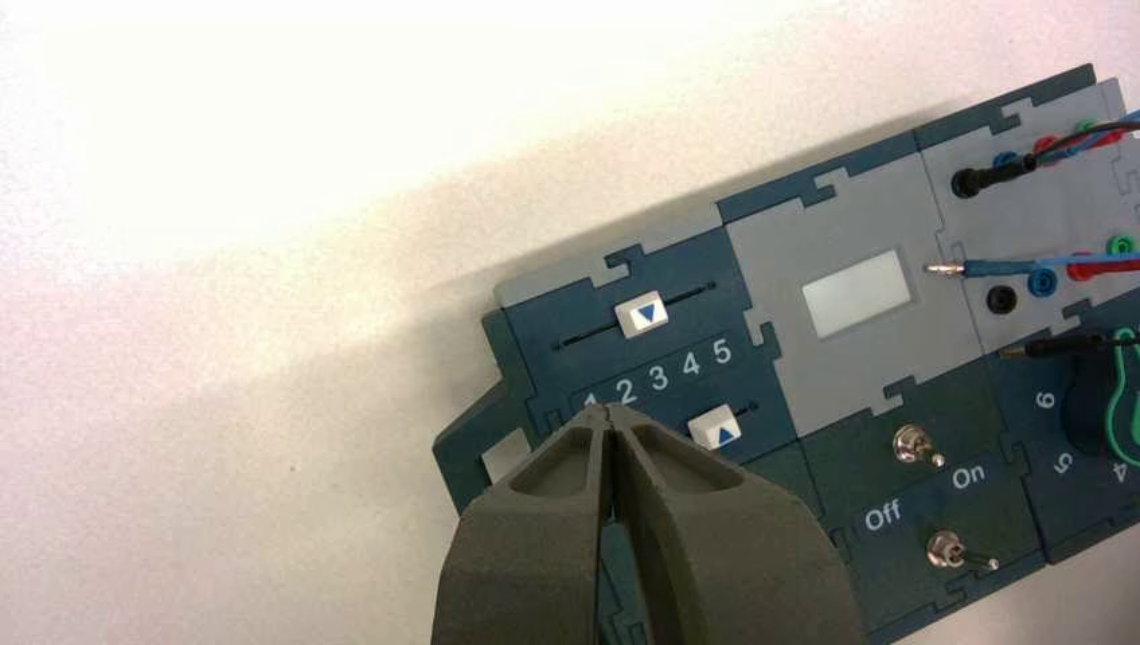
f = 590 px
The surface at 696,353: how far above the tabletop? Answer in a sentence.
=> The surface at 696,353 is 0.086 meters above the tabletop.
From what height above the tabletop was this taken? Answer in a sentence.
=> The lens's height over the tabletop is 0.321 meters.
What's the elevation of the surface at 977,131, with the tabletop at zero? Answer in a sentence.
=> Relative to the tabletop, the height of the surface at 977,131 is 0.085 meters.
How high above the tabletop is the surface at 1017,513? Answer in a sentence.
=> Measured up from the tabletop, the surface at 1017,513 is at 0.086 meters.
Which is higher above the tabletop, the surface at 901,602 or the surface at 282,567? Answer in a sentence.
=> The one that's higher is the surface at 901,602.
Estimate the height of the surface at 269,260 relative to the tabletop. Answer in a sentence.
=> The surface at 269,260 is 0.000 meters above the tabletop.
